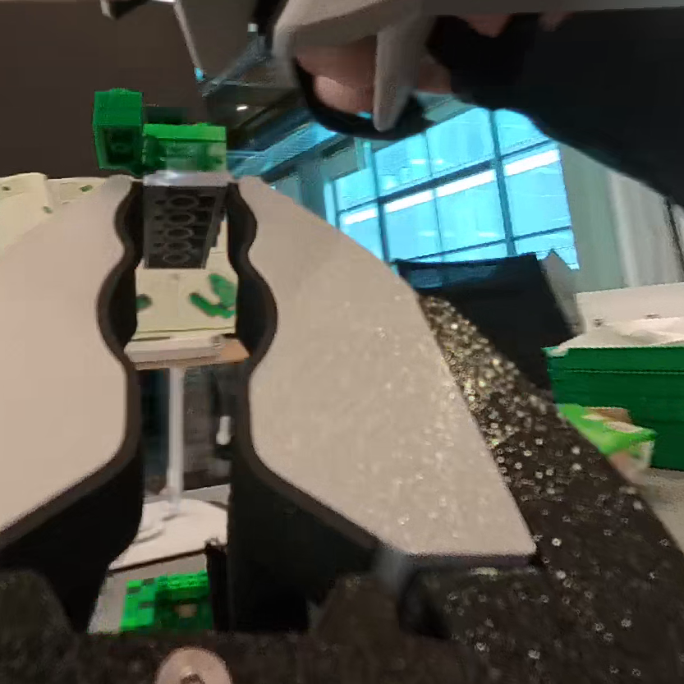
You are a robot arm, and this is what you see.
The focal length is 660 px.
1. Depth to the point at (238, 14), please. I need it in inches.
around 6.9 inches
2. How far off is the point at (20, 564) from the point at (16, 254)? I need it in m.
around 0.049 meters
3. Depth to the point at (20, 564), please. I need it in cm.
around 6.3 centimeters
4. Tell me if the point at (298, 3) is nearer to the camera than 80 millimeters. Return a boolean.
false
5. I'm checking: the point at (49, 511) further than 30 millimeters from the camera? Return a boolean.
true
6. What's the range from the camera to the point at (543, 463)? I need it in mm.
around 82 millimeters
